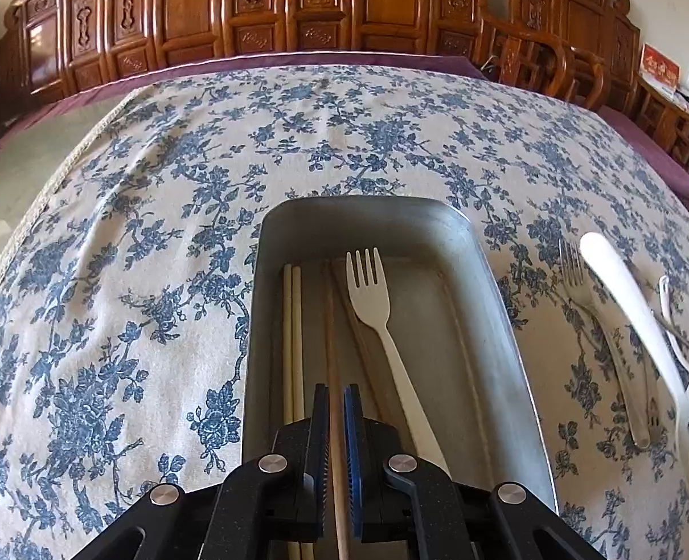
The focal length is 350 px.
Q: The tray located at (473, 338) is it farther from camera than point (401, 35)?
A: Nope.
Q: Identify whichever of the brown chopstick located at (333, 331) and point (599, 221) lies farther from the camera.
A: Point (599, 221).
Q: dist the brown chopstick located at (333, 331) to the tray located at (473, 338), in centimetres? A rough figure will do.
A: 8 cm.
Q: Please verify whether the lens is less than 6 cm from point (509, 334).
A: Nope.
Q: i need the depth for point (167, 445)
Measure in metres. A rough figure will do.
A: 0.16 m.
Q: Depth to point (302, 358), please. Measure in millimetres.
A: 193 mm.
